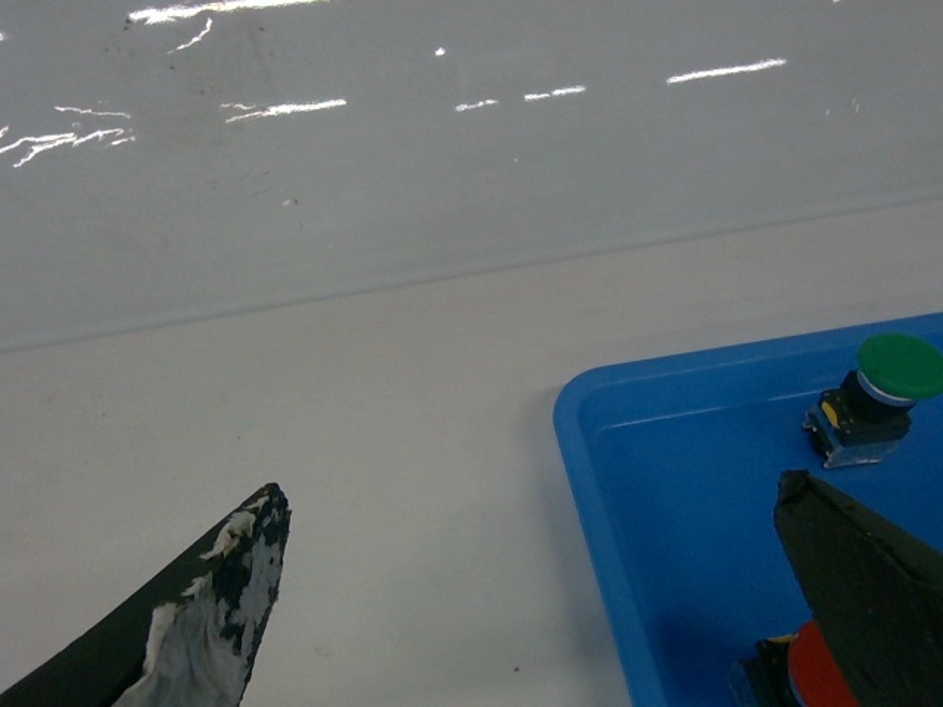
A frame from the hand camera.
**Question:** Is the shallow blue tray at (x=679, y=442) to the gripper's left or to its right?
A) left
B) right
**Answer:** B) right

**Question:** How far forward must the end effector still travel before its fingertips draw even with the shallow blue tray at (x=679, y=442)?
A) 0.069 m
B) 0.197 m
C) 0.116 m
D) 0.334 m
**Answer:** B) 0.197 m

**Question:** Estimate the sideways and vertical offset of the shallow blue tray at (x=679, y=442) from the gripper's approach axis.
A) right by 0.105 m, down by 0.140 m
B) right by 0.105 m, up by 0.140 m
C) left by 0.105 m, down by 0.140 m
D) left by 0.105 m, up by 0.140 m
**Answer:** A) right by 0.105 m, down by 0.140 m

